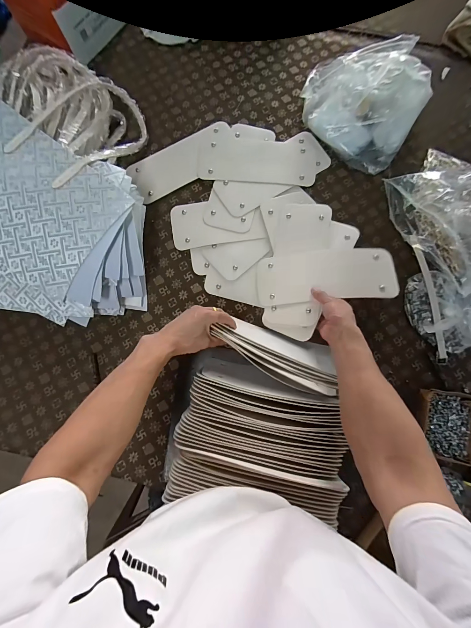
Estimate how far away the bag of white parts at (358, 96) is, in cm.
66.5
